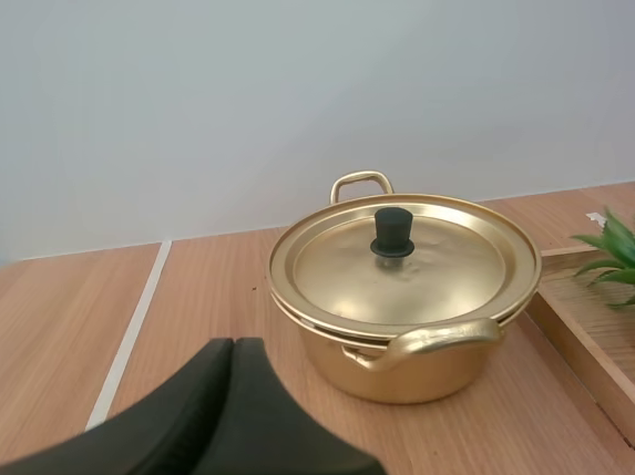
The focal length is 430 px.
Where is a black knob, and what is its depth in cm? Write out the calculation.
Location: (393, 234)
Edge pixels: (391, 207), (391, 257)
Size in the image = 257 − 207 = 50 px
Real size ≈ 3.3 cm
Distance = focal length × real size ÷ size in the image = 430 × 3.3 ÷ 50 = 28.4 cm
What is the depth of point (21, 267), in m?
0.493
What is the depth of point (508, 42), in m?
0.402
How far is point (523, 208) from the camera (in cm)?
48.0
